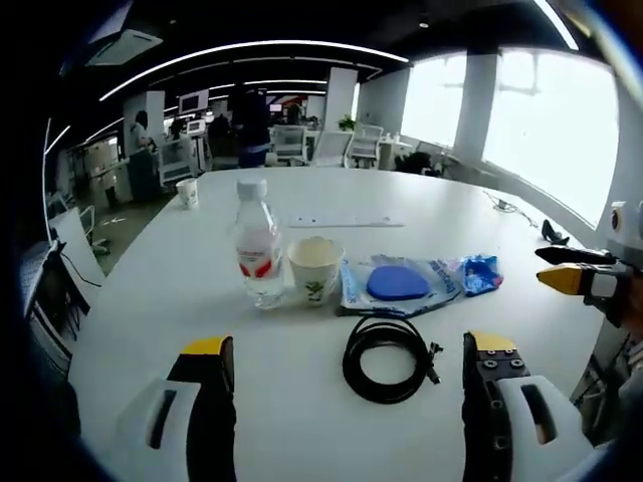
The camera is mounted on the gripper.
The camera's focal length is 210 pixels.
how far away is pixel (x=381, y=84) from pixel (x=408, y=101)
Answer in cm. Leave out the unit.
147.0
If you measured straight from pixel (x=332, y=255) to pixel (x=477, y=169) with a ruler, what would you get in cm? Leave out the unit.
255.0
Where along the depth axis is pixel (x=332, y=255), counting from the camera in cm? Leave out the unit.
29.0
Can you tell how far pixel (x=408, y=101) is from the camera in cm? Leave out the unit.
347.5
Where along the depth axis is pixel (x=448, y=247), counting from the camera in cm? Leave out the unit.
48.0
For pixel (x=477, y=169) and pixel (x=375, y=206), which is farther from the camera?
pixel (x=477, y=169)
What's the depth to pixel (x=381, y=84) in cm? Leave out the unit.
424.2
